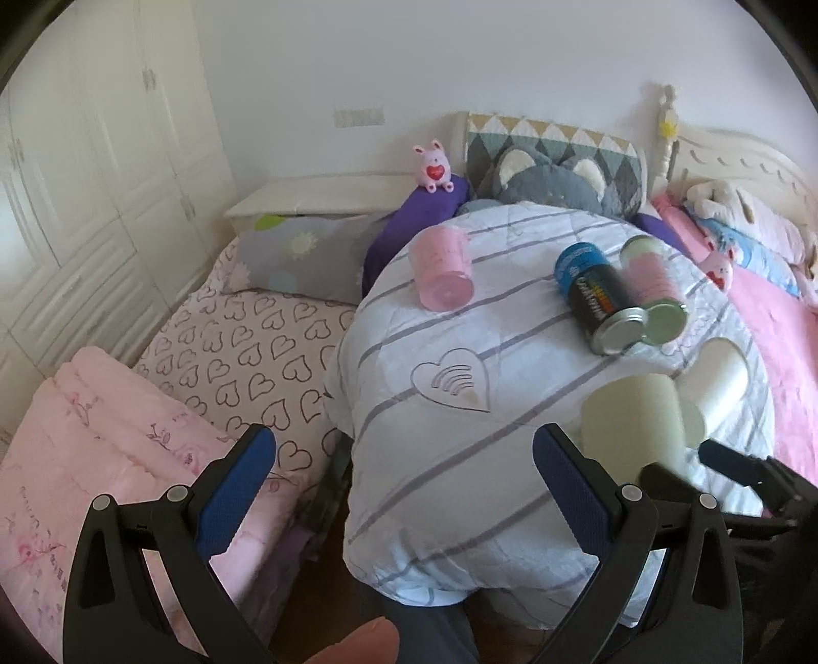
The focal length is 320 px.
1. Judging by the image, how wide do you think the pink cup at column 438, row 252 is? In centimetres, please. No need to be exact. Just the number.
6
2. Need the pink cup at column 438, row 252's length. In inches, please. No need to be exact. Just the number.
3
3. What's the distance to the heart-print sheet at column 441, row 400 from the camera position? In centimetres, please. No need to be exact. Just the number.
25
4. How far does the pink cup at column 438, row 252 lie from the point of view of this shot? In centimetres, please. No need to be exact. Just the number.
30
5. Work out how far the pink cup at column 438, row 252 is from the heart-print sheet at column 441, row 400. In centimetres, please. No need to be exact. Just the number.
14
